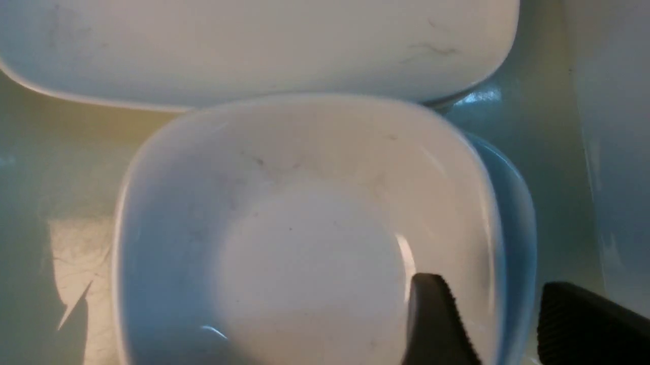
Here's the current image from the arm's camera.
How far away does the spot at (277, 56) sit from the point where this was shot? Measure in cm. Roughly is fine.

about 21 cm

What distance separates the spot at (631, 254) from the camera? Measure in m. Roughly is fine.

about 0.21 m

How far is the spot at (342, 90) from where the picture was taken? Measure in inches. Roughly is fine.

about 8 in

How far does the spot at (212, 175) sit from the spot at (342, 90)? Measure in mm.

about 68 mm

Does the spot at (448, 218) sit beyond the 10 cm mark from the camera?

yes

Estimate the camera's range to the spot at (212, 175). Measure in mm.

about 181 mm

